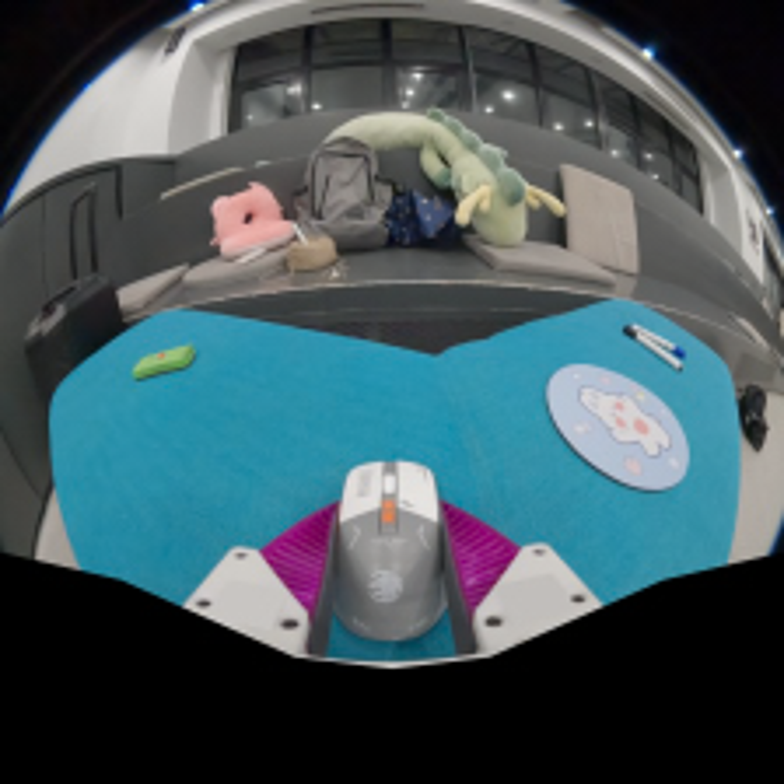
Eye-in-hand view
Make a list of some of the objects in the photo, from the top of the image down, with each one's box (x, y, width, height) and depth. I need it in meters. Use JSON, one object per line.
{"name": "green dragon plush toy", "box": [326, 108, 241, 137], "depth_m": 0.760}
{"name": "gray backpack", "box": [294, 136, 98, 116], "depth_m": 0.868}
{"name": "beige cushion", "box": [560, 164, 80, 109], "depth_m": 0.960}
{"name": "pink neck pillow", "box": [210, 182, 84, 77], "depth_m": 0.942}
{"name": "dark blue bag", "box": [385, 189, 77, 59], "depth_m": 0.939}
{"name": "beige cushion", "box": [462, 234, 154, 53], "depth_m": 0.822}
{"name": "tan pouch", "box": [287, 234, 53, 39], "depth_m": 0.778}
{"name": "beige cushion", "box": [182, 248, 105, 42], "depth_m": 0.784}
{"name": "green eraser", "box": [133, 346, 63, 36], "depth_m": 0.354}
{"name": "round blue mouse pad", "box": [546, 364, 144, 126], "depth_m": 0.251}

